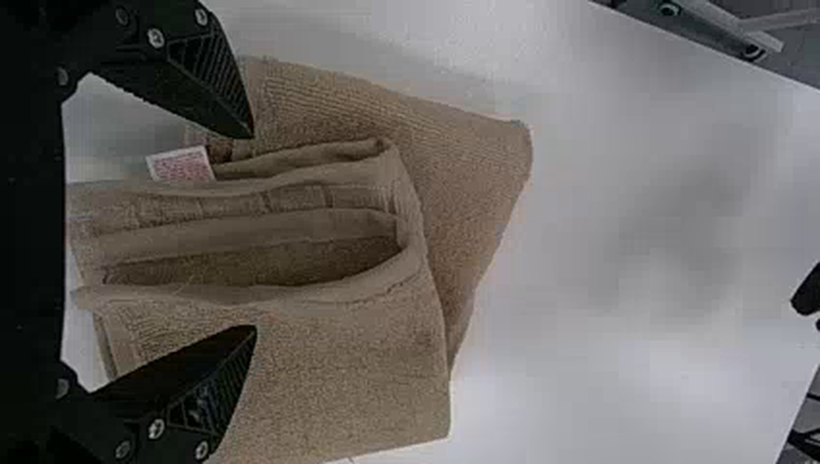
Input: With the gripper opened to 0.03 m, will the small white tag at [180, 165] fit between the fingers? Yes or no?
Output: Yes
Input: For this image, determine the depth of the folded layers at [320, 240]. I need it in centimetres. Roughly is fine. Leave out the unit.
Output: 22
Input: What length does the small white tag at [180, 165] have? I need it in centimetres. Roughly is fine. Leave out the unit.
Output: 3
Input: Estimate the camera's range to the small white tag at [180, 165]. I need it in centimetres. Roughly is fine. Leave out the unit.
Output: 20
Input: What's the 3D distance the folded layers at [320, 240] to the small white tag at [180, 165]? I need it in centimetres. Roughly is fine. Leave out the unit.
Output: 7
